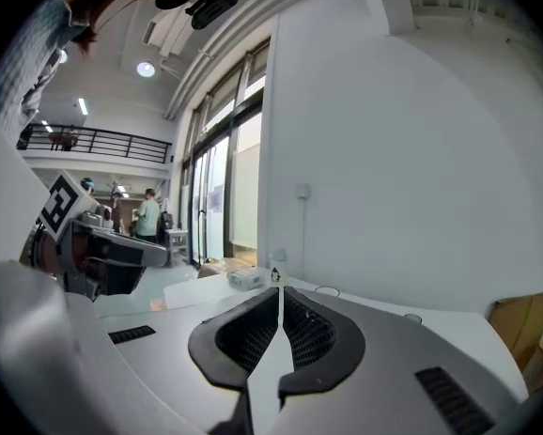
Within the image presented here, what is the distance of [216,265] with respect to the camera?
3.442 ft

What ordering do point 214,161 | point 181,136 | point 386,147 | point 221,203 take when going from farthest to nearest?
point 181,136 → point 214,161 → point 221,203 → point 386,147

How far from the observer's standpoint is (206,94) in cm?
316.2

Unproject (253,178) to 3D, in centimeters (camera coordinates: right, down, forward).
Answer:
(-21.9, -45.6, 164.8)

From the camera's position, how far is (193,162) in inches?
118.39

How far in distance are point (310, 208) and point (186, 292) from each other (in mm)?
756

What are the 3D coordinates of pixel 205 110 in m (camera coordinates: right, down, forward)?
(-1.768, -2.801, 3.056)

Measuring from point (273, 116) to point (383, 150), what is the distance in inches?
33.61

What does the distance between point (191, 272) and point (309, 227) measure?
2.679 m

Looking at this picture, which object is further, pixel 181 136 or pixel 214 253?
pixel 181 136

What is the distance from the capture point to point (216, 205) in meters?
2.163

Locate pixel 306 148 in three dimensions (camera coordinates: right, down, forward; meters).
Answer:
(0.212, -0.422, 0.805)

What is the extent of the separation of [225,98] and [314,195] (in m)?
3.162

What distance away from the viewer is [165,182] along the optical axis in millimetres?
4024

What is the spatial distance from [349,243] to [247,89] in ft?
8.911

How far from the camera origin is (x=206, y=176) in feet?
8.176

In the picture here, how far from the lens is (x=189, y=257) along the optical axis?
112.77 inches

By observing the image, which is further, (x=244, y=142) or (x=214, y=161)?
(x=214, y=161)

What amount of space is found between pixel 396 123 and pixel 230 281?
1130 mm

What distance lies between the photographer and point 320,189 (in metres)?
0.746

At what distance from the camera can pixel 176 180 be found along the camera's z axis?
3528 millimetres

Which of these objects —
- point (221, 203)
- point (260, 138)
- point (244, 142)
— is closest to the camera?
point (260, 138)
